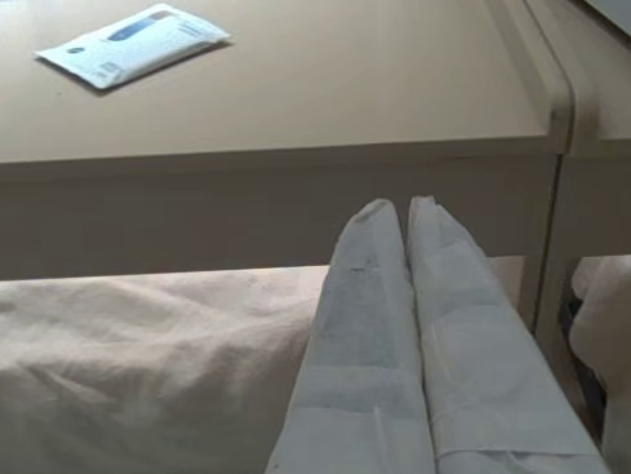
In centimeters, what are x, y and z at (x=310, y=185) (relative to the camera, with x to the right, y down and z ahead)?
(-0.4, -3.4, 56.0)

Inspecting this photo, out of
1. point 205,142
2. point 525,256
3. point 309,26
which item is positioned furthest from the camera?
point 309,26

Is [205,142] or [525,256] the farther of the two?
[525,256]

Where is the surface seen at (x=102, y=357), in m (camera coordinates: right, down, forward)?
(-0.216, 0.122, 0.854)

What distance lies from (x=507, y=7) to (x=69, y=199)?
354 millimetres

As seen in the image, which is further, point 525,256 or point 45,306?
point 45,306

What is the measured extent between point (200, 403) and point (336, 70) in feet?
1.24

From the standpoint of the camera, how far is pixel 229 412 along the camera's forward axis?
32.92 inches

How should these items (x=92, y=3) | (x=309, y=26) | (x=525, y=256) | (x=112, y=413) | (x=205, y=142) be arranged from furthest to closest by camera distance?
(x=112, y=413) → (x=92, y=3) → (x=309, y=26) → (x=525, y=256) → (x=205, y=142)

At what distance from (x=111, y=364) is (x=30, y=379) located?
0.08 m

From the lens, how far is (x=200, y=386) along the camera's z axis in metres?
0.83

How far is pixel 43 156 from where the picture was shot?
549 mm

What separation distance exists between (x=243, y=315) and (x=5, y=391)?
0.829 feet

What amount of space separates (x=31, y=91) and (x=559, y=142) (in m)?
0.38

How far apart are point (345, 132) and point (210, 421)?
0.40 m

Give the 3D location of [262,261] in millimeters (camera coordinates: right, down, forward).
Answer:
(-38, 18, 600)

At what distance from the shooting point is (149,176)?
55.4 centimetres

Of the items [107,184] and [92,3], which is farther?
[92,3]

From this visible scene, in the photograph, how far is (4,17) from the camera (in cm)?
75.0

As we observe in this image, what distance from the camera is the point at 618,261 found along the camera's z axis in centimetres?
84.8

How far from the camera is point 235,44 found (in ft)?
2.23

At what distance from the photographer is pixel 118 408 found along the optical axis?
2.772 ft

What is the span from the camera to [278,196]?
566 mm
